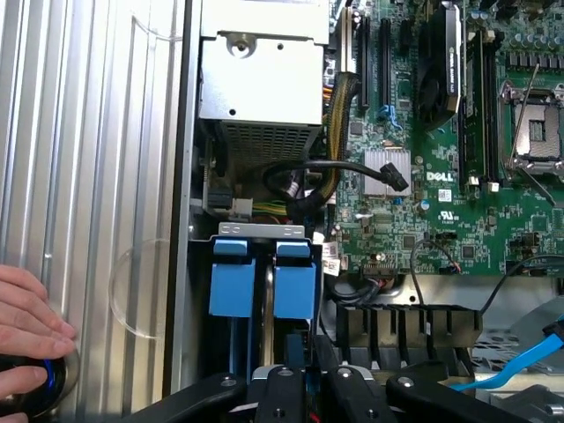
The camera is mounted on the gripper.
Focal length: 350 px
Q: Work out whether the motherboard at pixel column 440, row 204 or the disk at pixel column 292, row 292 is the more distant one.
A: The motherboard
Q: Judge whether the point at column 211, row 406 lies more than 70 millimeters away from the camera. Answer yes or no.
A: Yes
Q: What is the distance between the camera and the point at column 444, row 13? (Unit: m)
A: Approximately 0.274 meters
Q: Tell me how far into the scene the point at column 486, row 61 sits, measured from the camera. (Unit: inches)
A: Approximately 13.4 inches
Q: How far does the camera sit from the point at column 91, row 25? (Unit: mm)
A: Approximately 347 millimeters
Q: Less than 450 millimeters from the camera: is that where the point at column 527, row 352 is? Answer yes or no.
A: Yes
